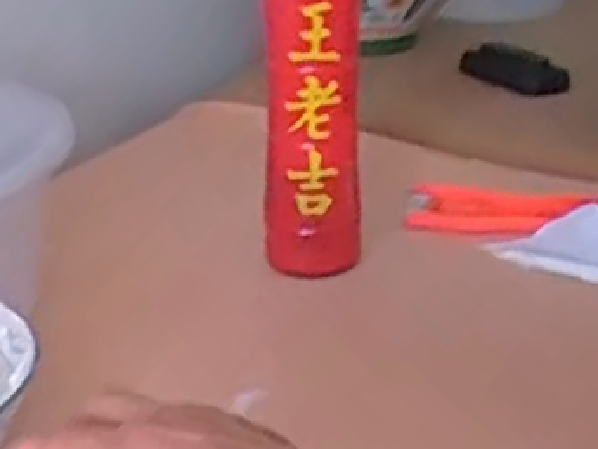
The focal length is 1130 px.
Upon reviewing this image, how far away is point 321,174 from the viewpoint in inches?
27.41

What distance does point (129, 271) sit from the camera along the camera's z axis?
0.97 m

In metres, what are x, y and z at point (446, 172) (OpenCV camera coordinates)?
(0.108, -0.038, 0.834)

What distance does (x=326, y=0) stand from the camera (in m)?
0.65

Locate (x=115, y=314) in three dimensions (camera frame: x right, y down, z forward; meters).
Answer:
(-0.160, 0.079, 0.976)

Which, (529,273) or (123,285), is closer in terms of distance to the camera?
(529,273)

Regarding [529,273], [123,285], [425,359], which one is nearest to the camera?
[529,273]

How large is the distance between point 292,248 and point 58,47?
2.475ft

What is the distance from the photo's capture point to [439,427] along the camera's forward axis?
877 mm

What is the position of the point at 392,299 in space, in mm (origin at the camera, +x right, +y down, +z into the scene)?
(68, 54, 824)

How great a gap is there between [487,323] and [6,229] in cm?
33.5

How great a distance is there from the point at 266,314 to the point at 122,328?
0.15 metres

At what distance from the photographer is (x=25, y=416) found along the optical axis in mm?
1008

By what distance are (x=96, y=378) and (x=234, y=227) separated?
22.1cm

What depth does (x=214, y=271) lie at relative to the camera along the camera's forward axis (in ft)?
2.95

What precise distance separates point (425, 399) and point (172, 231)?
25.6 centimetres

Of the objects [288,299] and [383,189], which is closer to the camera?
[383,189]

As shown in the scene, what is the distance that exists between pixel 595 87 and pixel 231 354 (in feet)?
1.20

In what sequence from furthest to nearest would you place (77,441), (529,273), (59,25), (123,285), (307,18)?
(59,25), (123,285), (529,273), (307,18), (77,441)

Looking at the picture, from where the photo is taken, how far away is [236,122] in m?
0.93

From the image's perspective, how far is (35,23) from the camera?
135.5 cm

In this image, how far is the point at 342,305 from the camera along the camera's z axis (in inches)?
33.56

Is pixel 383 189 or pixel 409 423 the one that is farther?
pixel 409 423
